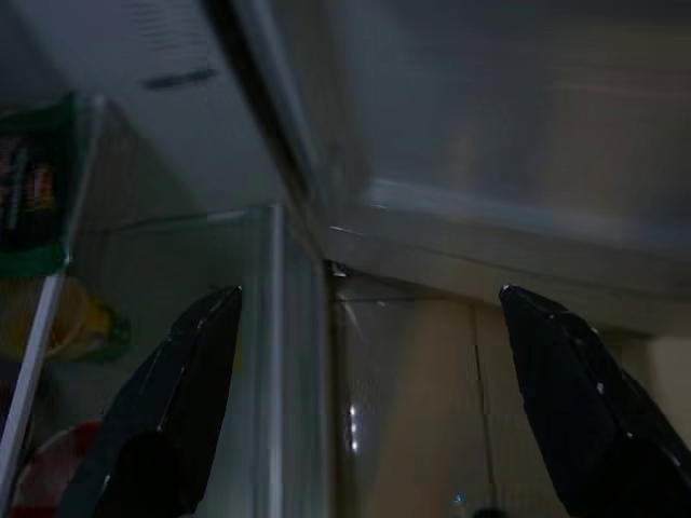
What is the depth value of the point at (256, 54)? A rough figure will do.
0.35 m.

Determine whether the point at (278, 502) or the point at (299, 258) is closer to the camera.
The point at (278, 502).

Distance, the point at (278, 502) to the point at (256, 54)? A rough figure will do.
0.41 m.

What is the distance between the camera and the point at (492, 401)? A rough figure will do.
0.76 m.

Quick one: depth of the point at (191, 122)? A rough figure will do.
0.40 m.

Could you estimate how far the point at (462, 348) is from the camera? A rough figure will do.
0.80 m.

